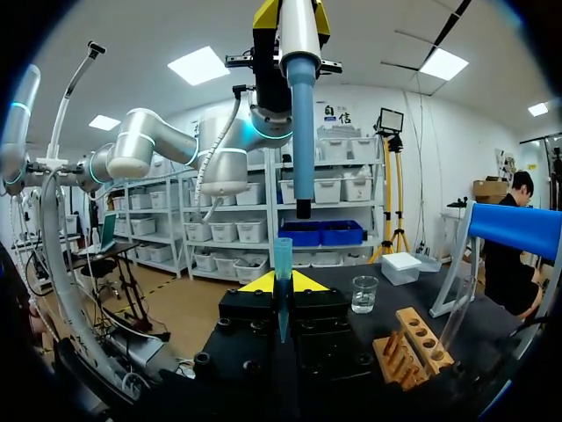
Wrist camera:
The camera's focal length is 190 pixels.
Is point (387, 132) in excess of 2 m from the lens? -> no
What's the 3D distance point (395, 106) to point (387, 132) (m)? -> 1.14 m
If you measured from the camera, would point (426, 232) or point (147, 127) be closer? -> point (147, 127)
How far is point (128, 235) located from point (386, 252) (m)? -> 3.73 m
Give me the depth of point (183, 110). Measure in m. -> 2.59 m
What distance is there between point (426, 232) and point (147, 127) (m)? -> 3.03 m
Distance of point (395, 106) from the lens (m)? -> 2.08 m
